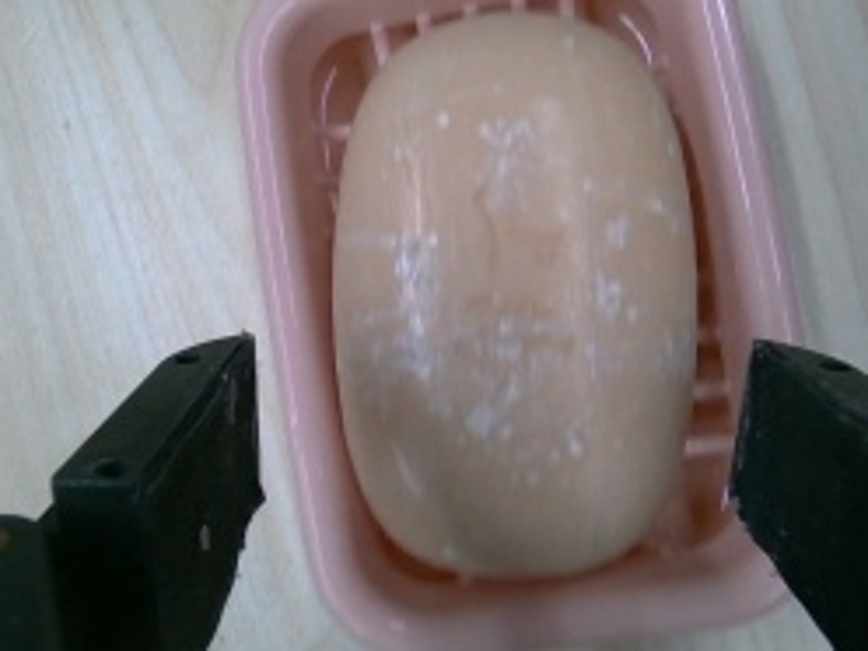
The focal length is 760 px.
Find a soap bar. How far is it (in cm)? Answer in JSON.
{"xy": [512, 278], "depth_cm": 11.4}
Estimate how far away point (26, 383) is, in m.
0.168
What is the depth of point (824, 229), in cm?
15.2
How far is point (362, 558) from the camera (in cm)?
12.8
